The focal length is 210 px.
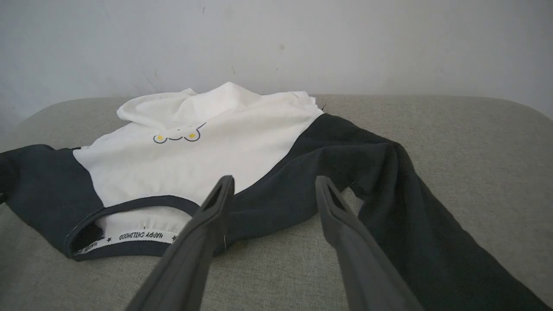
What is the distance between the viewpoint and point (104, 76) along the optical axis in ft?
2.03

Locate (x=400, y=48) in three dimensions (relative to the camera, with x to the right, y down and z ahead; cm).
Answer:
(24.0, -20.3, 40.1)

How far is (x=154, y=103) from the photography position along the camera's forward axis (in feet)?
1.17

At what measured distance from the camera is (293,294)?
16.4cm

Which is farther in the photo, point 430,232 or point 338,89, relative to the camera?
point 338,89

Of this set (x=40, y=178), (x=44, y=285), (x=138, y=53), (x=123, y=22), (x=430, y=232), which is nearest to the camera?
(x=430, y=232)

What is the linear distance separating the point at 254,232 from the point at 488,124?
34.3 centimetres

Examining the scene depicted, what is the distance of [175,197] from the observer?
22.9 cm

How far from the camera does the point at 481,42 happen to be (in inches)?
14.29

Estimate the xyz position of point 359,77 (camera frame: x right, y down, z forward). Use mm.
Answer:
(183, -166, 458)

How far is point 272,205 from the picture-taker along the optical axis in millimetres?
201

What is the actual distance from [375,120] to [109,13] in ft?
2.01

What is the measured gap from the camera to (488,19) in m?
0.34

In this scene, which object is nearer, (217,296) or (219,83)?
(217,296)

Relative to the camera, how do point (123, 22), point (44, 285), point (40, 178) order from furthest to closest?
point (123, 22) > point (40, 178) > point (44, 285)

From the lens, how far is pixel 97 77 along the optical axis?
0.63 metres

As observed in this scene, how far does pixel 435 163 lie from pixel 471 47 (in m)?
0.30

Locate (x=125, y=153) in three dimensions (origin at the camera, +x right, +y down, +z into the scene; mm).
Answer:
(-191, -1, 270)

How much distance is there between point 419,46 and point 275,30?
0.28m

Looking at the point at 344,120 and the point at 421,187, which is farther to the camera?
the point at 344,120

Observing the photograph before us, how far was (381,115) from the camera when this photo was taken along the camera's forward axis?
31.4 cm

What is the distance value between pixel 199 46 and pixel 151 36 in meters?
0.12

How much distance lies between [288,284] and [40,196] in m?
0.32
